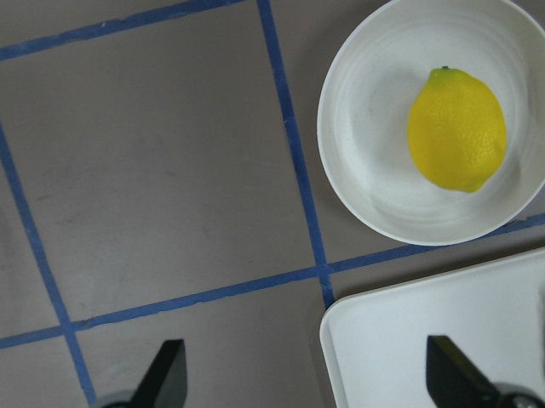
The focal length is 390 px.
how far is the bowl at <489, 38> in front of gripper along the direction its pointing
The forward offset of the bowl at <489, 38> from the gripper's fingertips along the gripper's axis is 166 millimetres.
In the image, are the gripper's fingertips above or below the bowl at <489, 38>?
The gripper's fingertips appear below the bowl at <489, 38> in the image.
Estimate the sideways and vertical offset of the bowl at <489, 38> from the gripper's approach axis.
The alignment correction needed for the bowl at <489, 38> in the gripper frame is 158 millimetres right and 175 millimetres up.
